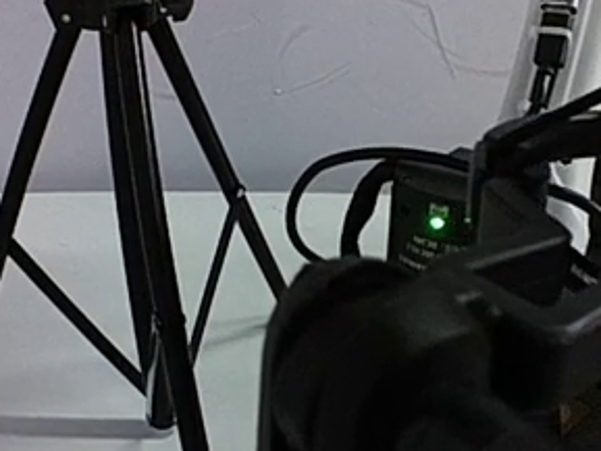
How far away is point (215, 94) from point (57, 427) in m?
0.47

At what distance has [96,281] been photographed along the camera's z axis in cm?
65.1

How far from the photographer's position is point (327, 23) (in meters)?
0.79

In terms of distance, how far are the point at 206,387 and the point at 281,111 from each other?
1.375 feet

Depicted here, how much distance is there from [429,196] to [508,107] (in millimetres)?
132

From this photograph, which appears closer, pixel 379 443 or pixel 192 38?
pixel 379 443

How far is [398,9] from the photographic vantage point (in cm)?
78.4

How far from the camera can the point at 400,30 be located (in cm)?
79.5

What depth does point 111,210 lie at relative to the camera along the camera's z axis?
0.80 meters

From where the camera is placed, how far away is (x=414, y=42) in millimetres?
799

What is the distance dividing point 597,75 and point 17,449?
0.43m

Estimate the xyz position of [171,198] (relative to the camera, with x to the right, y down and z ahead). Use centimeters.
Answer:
(-15.1, -3.2, 82.3)

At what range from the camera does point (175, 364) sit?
1.083 ft

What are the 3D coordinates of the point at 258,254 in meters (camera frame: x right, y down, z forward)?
(-0.031, 0.022, 0.528)

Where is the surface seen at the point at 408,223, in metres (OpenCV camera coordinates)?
(0.039, -0.001, 0.254)

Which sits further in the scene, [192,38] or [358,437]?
[192,38]

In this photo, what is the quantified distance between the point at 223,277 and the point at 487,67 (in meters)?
0.40

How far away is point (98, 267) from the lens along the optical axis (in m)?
0.68

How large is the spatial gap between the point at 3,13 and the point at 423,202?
2.382ft

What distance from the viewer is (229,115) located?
847mm
